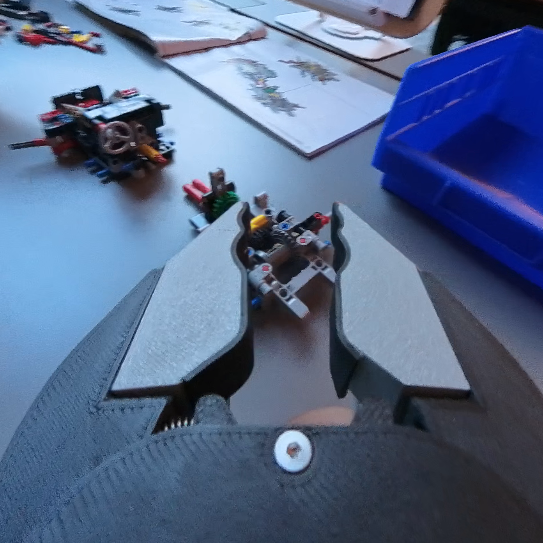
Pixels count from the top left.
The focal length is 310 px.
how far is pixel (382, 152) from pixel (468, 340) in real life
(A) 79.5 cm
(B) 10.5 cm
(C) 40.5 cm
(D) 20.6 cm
D
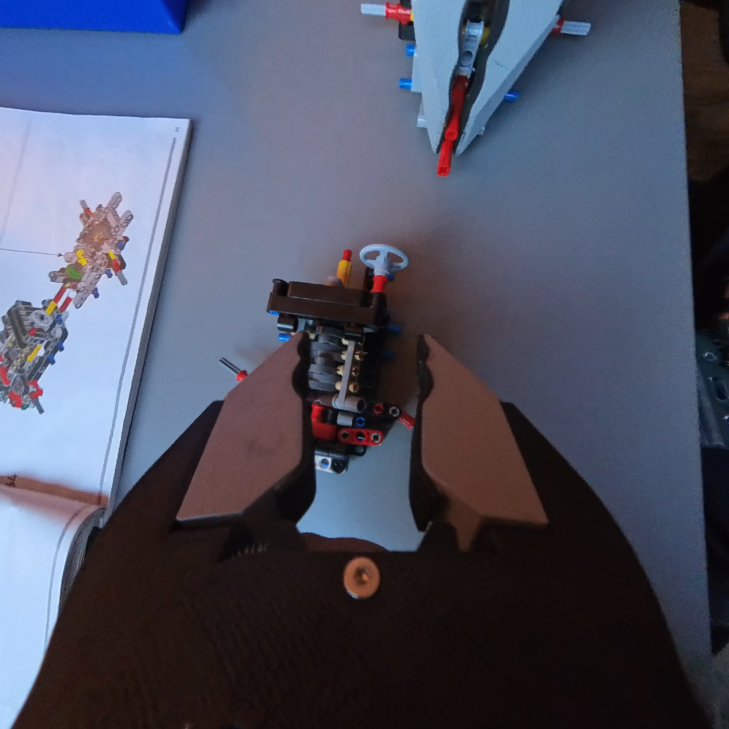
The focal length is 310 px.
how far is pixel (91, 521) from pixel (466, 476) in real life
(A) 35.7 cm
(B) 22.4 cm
B
